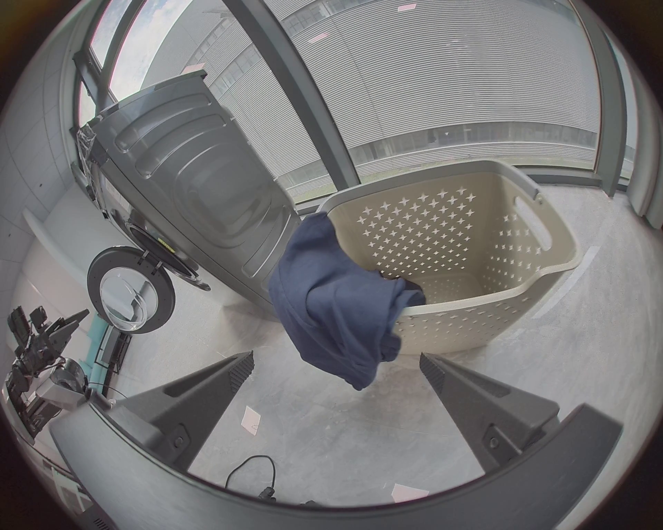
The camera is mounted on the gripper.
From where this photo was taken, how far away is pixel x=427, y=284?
49.8 centimetres
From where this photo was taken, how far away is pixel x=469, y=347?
33.5 centimetres
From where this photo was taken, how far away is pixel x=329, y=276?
23.9 centimetres
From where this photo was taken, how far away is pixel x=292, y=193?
116.7 centimetres
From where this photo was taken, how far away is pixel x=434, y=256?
44.1 centimetres
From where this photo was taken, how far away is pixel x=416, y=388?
35.9 centimetres
